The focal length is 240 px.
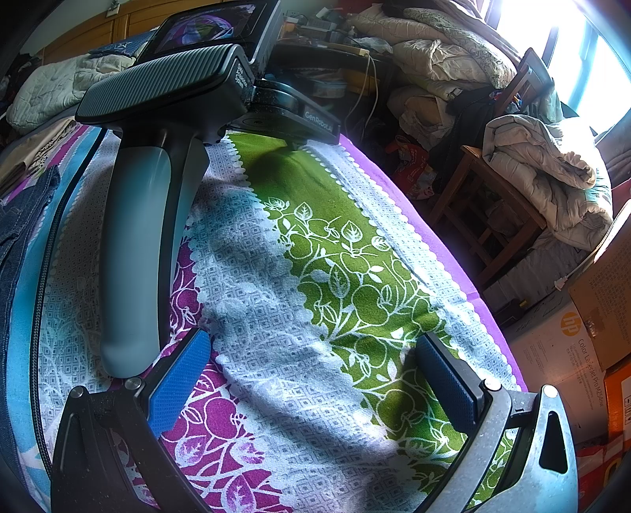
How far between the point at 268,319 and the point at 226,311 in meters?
0.020

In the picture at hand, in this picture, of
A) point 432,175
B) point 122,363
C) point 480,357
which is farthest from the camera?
point 432,175

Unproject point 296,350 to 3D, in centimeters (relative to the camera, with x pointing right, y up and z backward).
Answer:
(-0.8, -3.8, -10.0)

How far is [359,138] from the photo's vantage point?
101.3 centimetres

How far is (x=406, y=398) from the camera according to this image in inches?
3.60

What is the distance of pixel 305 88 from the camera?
2.710 ft

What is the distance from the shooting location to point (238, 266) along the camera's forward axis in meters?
0.119

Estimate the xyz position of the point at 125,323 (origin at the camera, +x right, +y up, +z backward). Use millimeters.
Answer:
(-68, -22, -66)

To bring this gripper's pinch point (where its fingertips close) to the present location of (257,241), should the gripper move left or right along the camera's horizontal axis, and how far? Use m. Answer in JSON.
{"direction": "left", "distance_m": 0.031}

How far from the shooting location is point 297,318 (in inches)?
4.26

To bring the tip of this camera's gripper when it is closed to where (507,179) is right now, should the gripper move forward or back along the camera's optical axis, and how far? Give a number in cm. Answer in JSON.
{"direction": "forward", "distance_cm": 33.9}

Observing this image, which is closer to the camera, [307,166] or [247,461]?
[247,461]

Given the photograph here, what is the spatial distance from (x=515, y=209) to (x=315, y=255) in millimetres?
652

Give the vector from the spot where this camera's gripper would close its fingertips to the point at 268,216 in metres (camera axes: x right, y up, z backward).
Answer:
(-0.028, 0.064, -0.008)

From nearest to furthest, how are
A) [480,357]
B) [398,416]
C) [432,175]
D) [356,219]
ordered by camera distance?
[398,416] < [480,357] < [356,219] < [432,175]

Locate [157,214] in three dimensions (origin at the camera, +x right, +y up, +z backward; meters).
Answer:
(-0.057, 0.018, -0.073)

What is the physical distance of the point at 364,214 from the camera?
0.501ft

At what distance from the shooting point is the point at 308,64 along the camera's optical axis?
800 mm

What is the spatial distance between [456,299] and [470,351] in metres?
0.034

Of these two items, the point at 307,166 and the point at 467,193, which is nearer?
the point at 307,166

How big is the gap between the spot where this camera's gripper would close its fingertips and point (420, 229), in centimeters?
10.4

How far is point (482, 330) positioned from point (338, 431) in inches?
4.09

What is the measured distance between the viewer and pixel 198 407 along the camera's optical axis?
0.079 meters

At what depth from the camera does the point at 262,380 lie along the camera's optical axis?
0.091 metres

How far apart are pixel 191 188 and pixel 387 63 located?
3.883ft

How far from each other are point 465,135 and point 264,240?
0.890 meters

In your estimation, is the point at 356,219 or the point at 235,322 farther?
the point at 356,219
